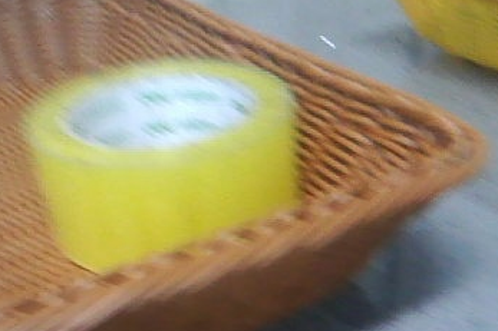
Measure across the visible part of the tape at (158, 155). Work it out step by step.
True size ~ 10.4 cm
Edge pixels: (41, 190), (295, 115)
Size in pixels = sqrt((295 - 41)**2 + (190 - 115)**2) = 265 px
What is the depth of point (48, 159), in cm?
26.6
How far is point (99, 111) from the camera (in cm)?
31.2
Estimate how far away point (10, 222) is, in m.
0.329
